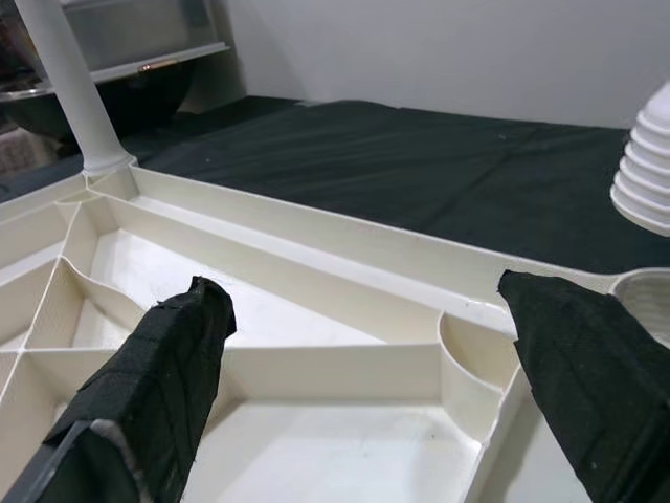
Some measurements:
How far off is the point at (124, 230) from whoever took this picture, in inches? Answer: Approx. 14.1 inches
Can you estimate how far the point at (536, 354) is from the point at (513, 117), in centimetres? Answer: Approx. 45.4 centimetres
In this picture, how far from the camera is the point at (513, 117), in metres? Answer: Approx. 0.478 metres
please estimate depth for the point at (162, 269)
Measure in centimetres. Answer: Approx. 29.2 centimetres
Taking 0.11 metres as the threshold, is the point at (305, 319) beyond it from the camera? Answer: Yes
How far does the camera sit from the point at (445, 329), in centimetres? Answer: Approx. 17.7 centimetres
